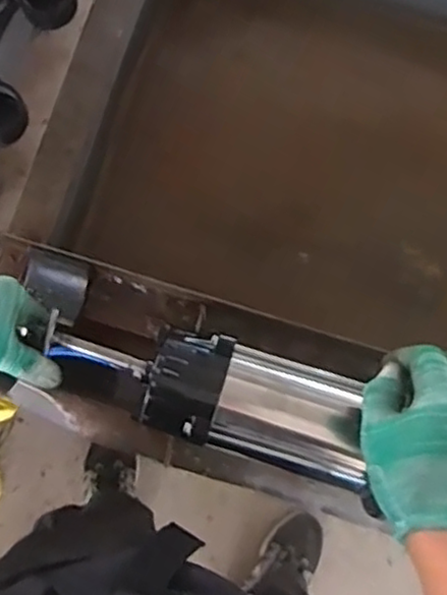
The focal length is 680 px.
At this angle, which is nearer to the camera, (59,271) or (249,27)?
(59,271)

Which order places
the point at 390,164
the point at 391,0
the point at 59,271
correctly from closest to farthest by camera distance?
the point at 59,271, the point at 391,0, the point at 390,164

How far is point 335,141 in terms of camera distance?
0.819 meters

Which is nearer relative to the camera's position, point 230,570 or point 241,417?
point 241,417

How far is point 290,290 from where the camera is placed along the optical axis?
0.848 metres

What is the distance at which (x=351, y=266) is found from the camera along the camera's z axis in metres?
0.852

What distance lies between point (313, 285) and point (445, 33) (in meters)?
0.328

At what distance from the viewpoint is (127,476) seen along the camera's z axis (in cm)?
133.9

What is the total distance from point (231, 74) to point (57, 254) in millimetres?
333

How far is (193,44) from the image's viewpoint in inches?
31.71

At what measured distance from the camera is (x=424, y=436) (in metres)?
0.445

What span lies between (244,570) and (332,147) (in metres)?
0.891

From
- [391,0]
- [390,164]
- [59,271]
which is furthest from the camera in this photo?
[390,164]

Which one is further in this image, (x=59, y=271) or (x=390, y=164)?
(x=390, y=164)

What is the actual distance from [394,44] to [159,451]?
20.72 inches

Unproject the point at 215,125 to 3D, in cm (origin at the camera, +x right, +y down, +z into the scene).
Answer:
(-1.1, -20.9, 81.6)

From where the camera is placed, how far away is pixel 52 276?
62.2 centimetres

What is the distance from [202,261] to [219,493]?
0.693 meters

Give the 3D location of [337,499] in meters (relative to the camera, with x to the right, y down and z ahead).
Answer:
(0.101, 0.181, 0.616)

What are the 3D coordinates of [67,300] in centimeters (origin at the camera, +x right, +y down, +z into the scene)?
(-14.5, 0.3, 62.2)

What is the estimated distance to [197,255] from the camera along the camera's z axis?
0.828 meters

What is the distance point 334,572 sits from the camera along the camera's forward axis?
1366 millimetres

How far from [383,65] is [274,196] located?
0.196 m
